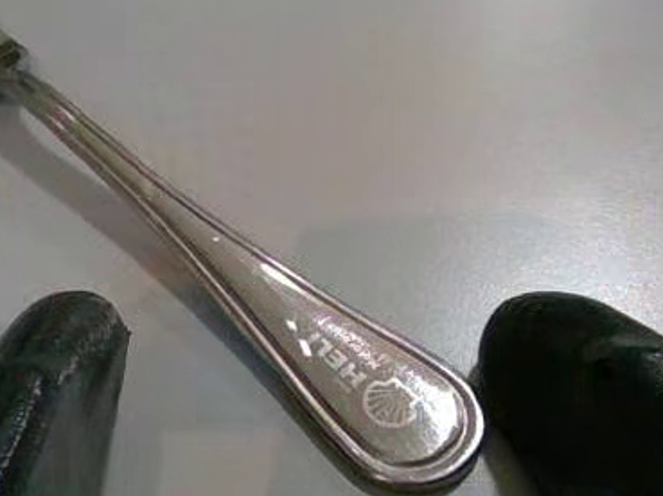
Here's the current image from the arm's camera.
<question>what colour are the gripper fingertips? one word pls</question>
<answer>Black</answer>
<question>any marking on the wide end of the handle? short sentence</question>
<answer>Yes, it has a scallop shell emblem with lettering next to it.</answer>
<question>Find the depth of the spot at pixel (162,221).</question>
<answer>about 12.1 cm</answer>
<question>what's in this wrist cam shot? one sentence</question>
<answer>A shiny utensil handle lies diagonally on a plain, pale surface, with two gripper fingers at the lower left and right.</answer>
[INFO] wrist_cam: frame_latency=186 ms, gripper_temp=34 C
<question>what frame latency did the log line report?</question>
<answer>186 ms</answer>
